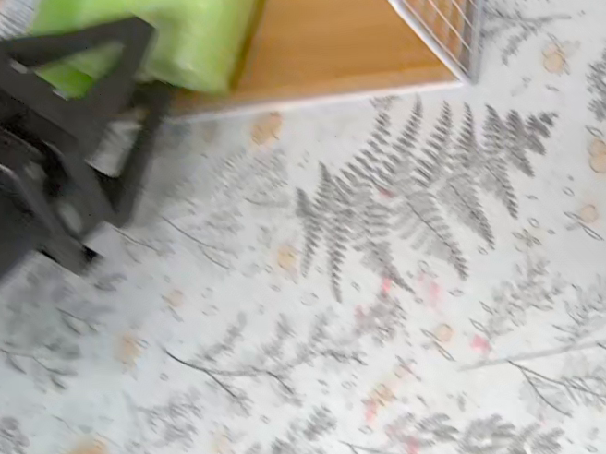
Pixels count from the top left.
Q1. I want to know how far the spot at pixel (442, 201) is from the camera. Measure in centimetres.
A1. It's roughly 31.8 cm from the lens.

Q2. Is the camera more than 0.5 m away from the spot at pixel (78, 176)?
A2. No

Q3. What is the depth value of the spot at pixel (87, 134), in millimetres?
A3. Its depth is about 342 mm.

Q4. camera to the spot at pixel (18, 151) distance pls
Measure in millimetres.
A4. 330 mm, roughly.

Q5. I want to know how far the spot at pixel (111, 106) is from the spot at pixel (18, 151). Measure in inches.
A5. Close to 1.7 in.

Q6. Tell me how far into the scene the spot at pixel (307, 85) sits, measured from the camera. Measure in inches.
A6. Maybe 15.1 in.

